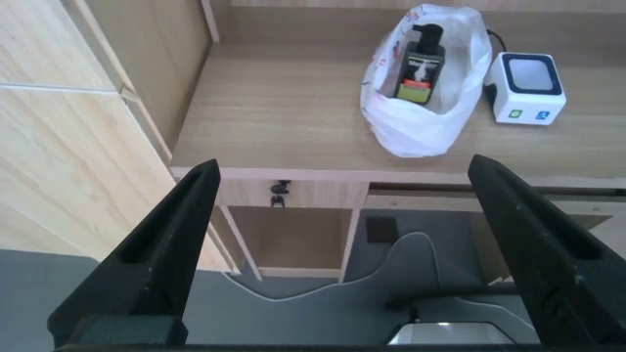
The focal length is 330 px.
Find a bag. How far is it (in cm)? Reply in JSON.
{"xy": [416, 130], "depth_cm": 44.5}
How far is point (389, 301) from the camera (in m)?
1.035
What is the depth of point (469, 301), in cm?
104.0
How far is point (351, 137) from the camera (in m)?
0.515
